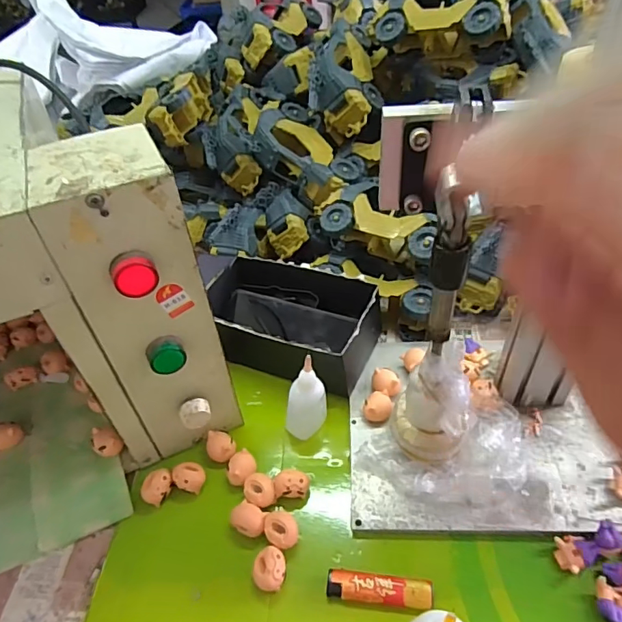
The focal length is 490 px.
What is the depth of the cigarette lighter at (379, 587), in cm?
37.5
